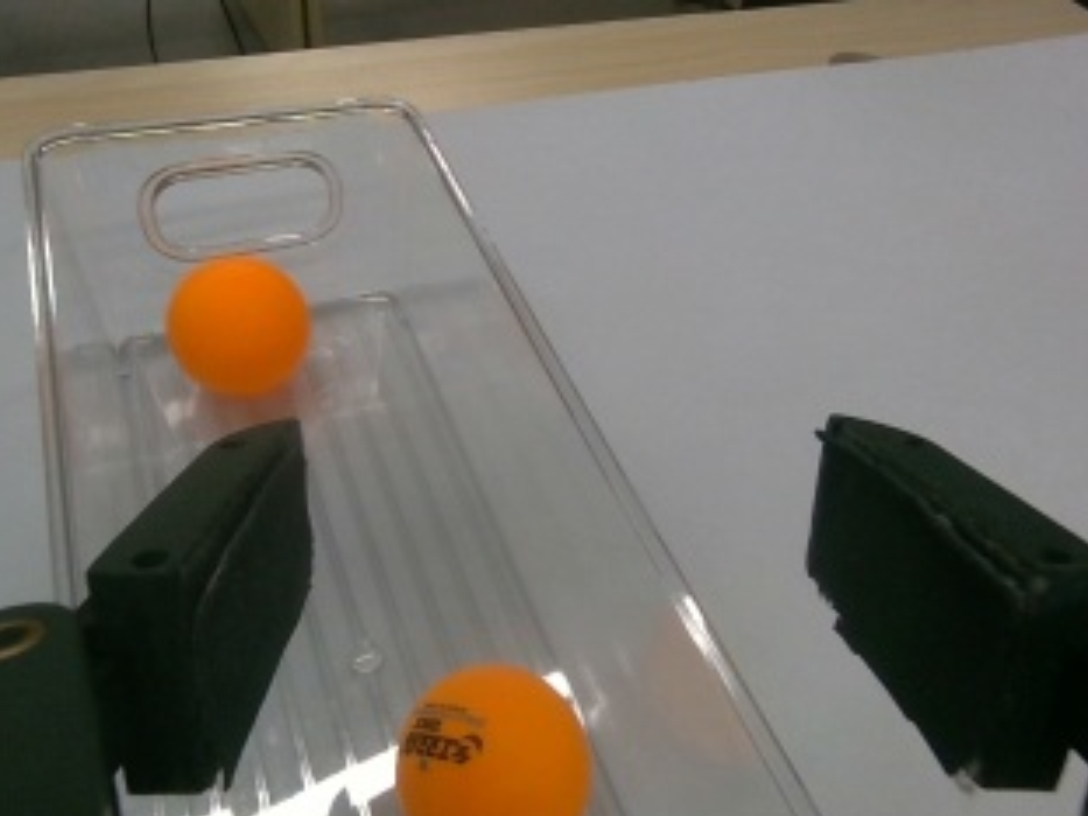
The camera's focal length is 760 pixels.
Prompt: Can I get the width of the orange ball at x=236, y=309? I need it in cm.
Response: 3.7

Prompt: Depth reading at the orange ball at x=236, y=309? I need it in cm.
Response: 20.2

